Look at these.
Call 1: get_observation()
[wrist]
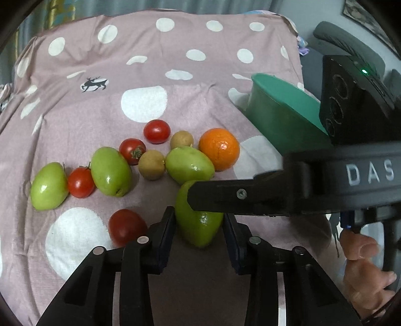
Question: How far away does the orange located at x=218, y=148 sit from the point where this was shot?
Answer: 5.3in

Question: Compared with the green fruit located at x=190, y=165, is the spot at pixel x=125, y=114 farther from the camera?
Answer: yes

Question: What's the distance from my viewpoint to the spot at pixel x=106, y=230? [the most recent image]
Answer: 4.0in

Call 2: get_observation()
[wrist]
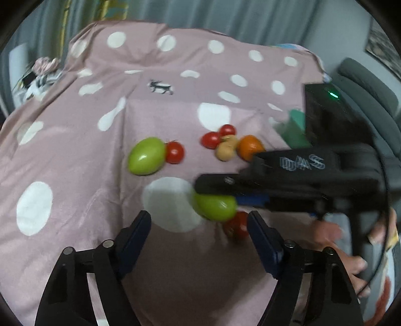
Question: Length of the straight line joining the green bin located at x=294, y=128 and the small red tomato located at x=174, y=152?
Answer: 8.3in

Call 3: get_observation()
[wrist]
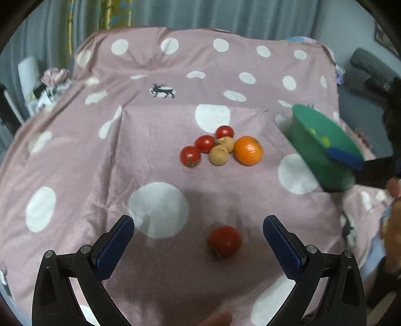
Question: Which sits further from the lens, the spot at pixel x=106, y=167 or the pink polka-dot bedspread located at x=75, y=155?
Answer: the pink polka-dot bedspread located at x=75, y=155

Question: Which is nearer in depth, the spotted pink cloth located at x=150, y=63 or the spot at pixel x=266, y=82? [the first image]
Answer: the spot at pixel x=266, y=82

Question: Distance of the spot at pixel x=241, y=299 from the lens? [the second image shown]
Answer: 3.8in

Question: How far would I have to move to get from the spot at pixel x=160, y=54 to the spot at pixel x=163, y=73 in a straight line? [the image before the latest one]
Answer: 3.7in

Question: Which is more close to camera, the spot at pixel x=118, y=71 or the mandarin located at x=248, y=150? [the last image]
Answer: the mandarin located at x=248, y=150

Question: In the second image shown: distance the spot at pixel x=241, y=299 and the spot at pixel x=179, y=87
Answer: 17.3in

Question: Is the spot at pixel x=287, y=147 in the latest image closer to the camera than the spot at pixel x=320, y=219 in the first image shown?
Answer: no

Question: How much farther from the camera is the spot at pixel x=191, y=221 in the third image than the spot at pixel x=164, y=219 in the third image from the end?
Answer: 2.3in

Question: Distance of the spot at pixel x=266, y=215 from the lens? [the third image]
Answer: 6.6in

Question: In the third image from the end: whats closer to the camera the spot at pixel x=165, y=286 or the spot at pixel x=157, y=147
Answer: the spot at pixel x=165, y=286

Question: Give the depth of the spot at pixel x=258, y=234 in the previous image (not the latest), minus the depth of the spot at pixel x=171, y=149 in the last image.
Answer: -5.2in

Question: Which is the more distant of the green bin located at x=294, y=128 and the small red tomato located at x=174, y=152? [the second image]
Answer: the green bin

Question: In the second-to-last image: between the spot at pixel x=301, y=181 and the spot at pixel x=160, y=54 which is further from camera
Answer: the spot at pixel x=160, y=54

